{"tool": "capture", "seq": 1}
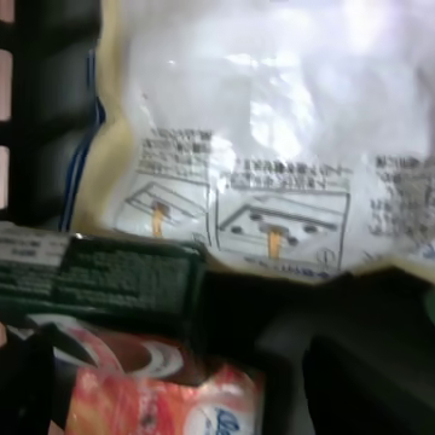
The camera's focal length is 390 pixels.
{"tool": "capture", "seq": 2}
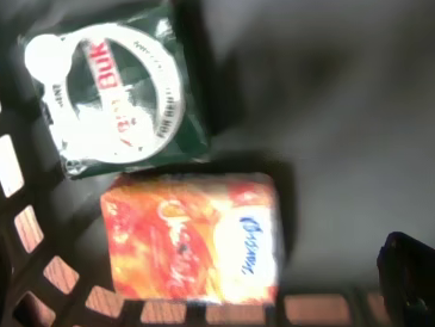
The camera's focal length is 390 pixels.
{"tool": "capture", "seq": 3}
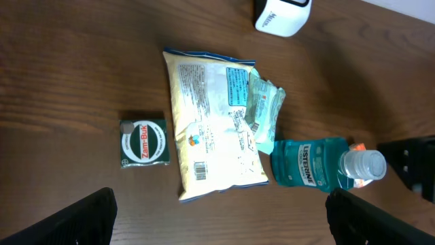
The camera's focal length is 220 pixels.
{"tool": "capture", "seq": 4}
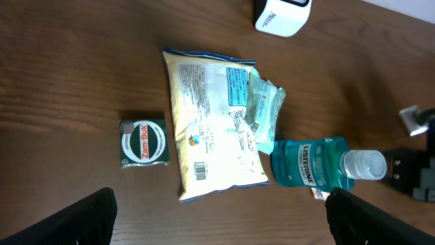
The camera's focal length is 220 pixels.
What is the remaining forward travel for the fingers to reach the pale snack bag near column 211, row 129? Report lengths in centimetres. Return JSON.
{"estimate_cm": 20.0}
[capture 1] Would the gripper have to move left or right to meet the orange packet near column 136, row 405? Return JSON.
{"estimate": "left"}
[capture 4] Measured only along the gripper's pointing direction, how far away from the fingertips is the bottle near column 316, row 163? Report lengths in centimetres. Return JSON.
{"estimate_cm": 16.5}
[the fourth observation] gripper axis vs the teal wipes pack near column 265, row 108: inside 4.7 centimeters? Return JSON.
{"estimate": false}
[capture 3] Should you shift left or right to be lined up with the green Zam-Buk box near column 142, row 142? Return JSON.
{"estimate": "left"}
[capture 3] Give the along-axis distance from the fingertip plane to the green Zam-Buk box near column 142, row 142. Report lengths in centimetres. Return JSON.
{"estimate_cm": 17.8}
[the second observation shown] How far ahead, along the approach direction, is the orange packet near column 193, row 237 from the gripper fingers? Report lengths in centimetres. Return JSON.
{"estimate_cm": 5.5}
